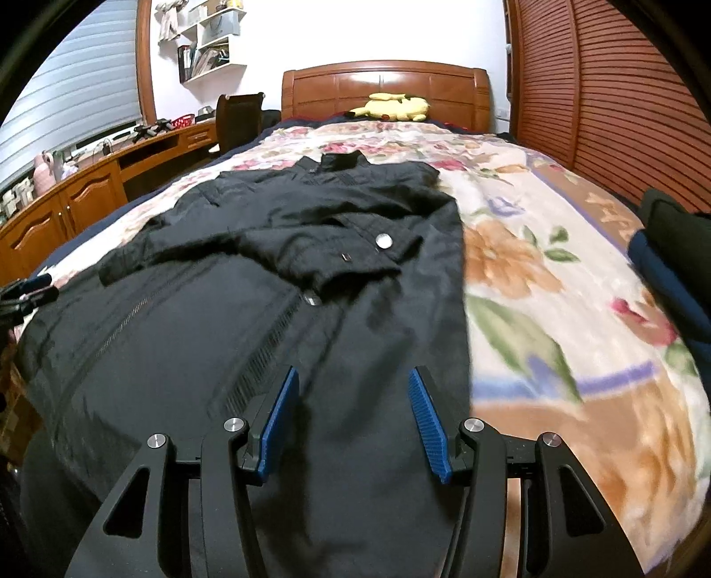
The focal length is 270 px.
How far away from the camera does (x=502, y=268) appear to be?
0.237m

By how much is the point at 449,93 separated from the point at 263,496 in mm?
1929

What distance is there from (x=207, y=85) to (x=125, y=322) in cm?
240.9

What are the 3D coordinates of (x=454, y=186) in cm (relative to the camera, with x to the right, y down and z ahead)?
(17.0, -19.3, 41.9)

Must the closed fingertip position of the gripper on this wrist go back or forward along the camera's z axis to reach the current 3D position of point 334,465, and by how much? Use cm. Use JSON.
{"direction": "back", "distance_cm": 2.9}

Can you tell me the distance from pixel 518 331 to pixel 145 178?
5.543ft

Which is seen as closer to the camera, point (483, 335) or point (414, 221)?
point (483, 335)

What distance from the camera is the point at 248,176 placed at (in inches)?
20.27

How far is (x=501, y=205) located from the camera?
373mm

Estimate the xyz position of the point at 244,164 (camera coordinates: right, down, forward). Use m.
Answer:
(-0.367, -0.461, 0.807)

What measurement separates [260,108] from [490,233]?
63.98 inches

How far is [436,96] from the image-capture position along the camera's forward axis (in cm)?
132.0

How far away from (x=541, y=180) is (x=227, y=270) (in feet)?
2.067

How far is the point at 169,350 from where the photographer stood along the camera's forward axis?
0.145 metres

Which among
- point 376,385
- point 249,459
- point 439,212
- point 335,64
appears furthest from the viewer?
point 335,64

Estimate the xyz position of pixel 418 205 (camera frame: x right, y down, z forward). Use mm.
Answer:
(69, -101, 279)

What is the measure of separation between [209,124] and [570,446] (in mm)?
2108

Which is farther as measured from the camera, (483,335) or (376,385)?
(483,335)

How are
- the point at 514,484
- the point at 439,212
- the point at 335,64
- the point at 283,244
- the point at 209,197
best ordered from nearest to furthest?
the point at 514,484
the point at 283,244
the point at 439,212
the point at 209,197
the point at 335,64

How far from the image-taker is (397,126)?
49.49 inches

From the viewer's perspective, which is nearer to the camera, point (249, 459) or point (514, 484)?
point (249, 459)

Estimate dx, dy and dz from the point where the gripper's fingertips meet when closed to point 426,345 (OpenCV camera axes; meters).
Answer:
(0.039, -0.013, 0.018)

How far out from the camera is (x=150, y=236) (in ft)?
0.830

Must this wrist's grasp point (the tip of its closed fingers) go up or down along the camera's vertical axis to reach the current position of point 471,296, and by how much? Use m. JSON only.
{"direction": "up", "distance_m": 0.040}

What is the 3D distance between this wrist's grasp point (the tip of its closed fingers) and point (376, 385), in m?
0.011

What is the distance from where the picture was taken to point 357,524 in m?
0.079

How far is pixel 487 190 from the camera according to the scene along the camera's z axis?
431 mm
